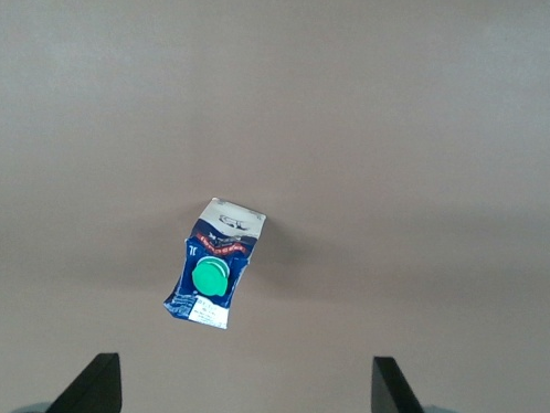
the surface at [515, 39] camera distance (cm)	52
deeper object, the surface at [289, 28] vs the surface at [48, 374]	surface at [48, 374]
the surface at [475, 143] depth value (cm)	55
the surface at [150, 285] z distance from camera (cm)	60
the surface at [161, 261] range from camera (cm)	60
